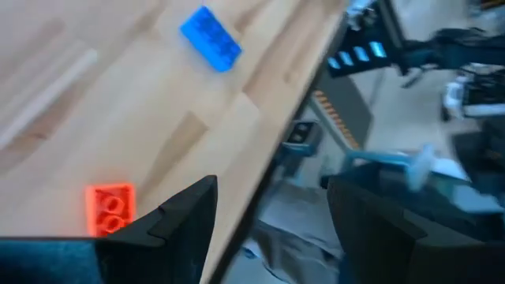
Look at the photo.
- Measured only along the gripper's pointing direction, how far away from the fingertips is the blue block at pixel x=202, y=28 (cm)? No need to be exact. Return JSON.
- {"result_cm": 21}
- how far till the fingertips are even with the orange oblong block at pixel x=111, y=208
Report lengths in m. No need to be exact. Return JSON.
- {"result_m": 0.09}
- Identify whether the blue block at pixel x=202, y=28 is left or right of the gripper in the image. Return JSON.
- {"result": "left"}
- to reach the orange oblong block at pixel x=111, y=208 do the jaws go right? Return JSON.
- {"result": false}
